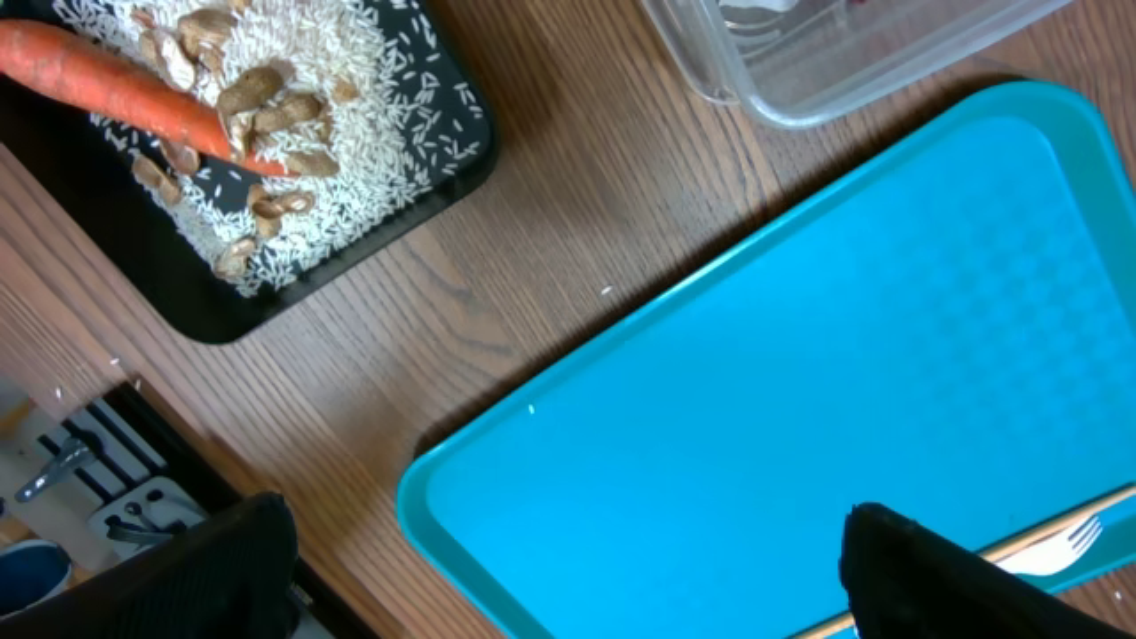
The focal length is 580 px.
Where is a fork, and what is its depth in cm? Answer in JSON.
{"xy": [1051, 556], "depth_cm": 35.1}
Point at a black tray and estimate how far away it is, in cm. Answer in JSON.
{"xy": [48, 134], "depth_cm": 27.3}
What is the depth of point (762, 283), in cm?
30.1
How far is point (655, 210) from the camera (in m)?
0.290
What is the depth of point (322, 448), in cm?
34.4
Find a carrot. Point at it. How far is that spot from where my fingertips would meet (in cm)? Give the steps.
Where the fingertips would meet: pixel (565, 525), depth ≈ 9.5 cm
Carrot: pixel (48, 59), depth ≈ 24.4 cm
Ahead = object depth − fingertip depth = 24.4 − 9.5 = 14.9 cm
Right of the fingertips ≈ -22.2 cm
Down from the fingertips ≈ -14.6 cm
Total distance = √(ahead² + right² + down²) = √(14.9² + (-22.2)² + (-14.6)²) = 30.5 cm
